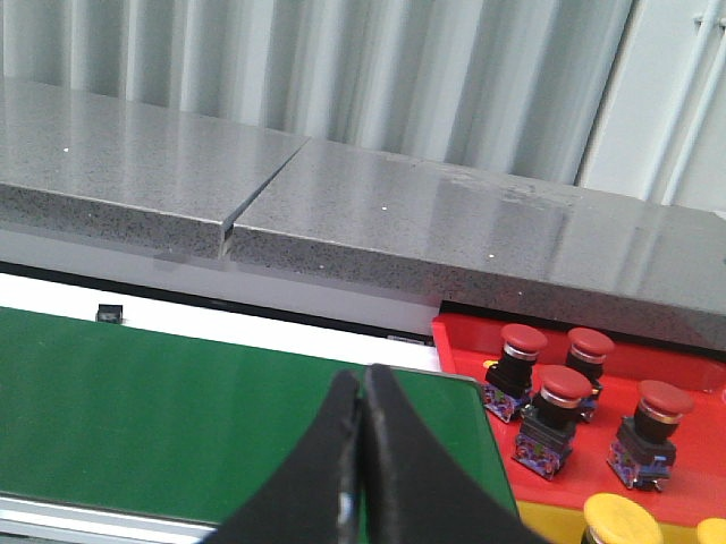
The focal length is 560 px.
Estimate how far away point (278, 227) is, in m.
0.548
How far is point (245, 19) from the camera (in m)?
1.075
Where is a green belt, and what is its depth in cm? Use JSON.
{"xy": [170, 397], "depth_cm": 31.8}
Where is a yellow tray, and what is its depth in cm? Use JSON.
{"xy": [550, 524], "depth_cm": 34.8}
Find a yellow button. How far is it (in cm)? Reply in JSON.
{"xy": [622, 511], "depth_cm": 28.5}
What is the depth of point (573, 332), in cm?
48.5
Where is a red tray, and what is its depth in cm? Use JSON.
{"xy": [457, 337], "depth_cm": 56.8}
